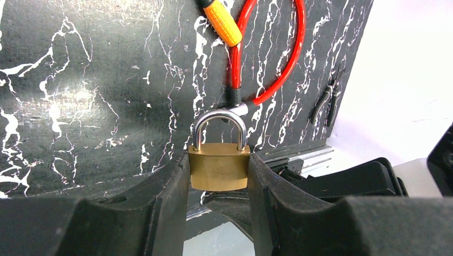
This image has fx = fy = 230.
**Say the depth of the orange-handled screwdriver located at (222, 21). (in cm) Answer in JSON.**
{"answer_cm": 29}

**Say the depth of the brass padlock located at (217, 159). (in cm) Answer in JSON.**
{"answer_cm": 13}

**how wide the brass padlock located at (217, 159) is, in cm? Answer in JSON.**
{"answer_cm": 4}

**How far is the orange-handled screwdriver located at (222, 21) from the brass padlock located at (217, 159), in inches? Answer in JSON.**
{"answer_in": 9}

